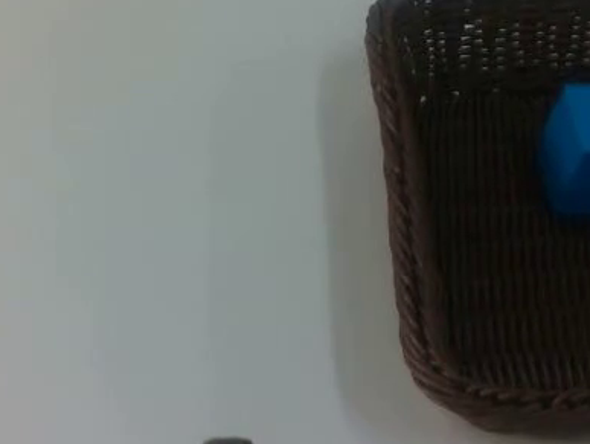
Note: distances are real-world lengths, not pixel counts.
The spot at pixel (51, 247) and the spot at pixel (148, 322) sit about 0.077 metres from each other.
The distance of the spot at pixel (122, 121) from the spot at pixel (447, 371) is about 0.286 metres.
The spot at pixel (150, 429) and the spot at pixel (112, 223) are 0.135 metres apart.
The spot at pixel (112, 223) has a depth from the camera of 0.526 metres.
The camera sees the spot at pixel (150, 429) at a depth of 0.440 metres.
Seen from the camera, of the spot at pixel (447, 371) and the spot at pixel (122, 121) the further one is the spot at pixel (122, 121).
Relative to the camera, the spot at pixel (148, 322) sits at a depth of 0.482 metres.
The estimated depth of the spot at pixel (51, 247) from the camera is 0.513 metres.
